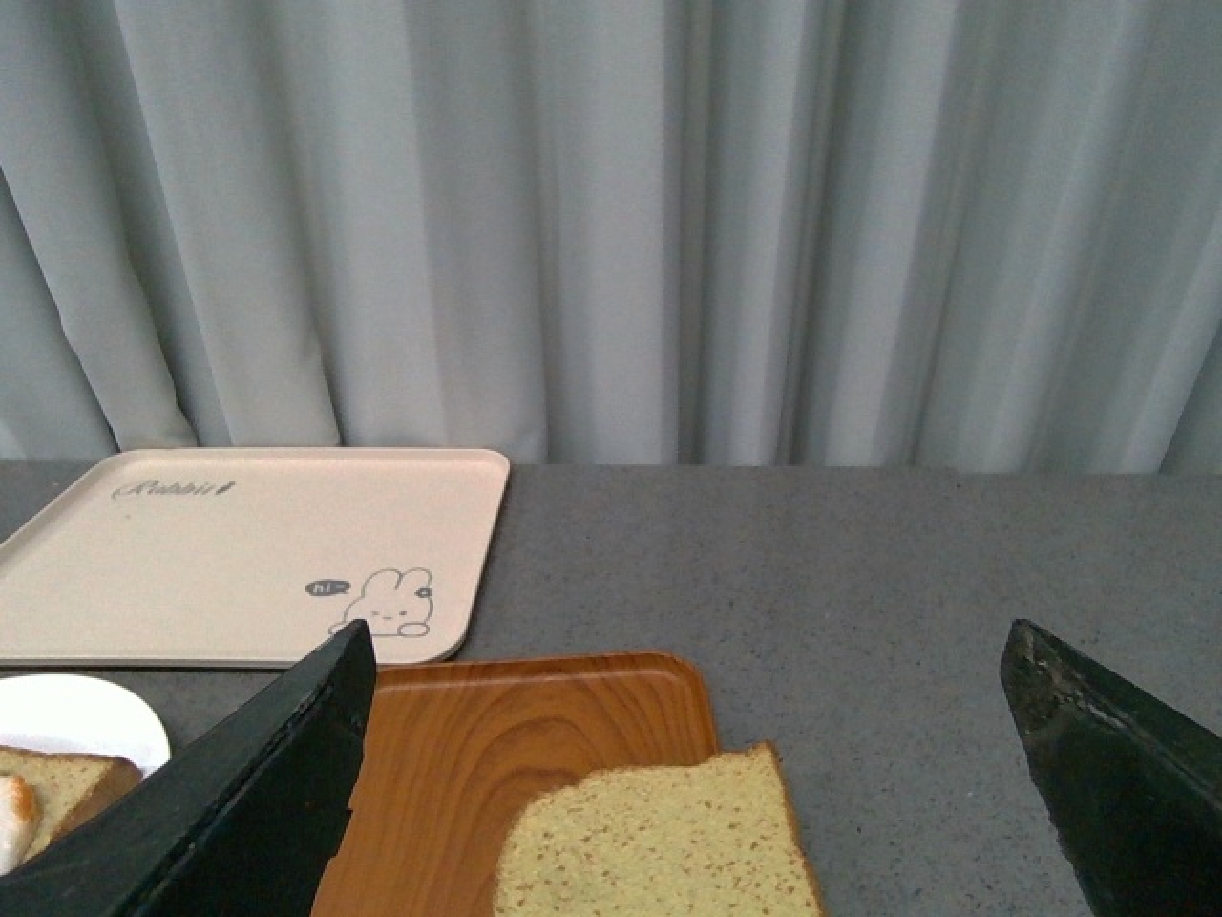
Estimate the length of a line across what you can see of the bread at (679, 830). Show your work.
True size: about 13.5 cm
Opposite edges: (512, 830), (797, 830)
Size in pixels = 797 - 512 = 285 px
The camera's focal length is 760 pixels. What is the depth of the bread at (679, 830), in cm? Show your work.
Distance from the camera = focal length * true size / size in pixels = 760 * 13.5 / 285 = 36.0 cm
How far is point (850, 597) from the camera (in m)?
0.543
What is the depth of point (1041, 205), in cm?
59.3
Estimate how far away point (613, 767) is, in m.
0.418
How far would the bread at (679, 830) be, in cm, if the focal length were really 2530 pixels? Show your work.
Distance from the camera = focal length * true size / size in pixels = 2530 * 13.5 / 285 = 119.8 cm
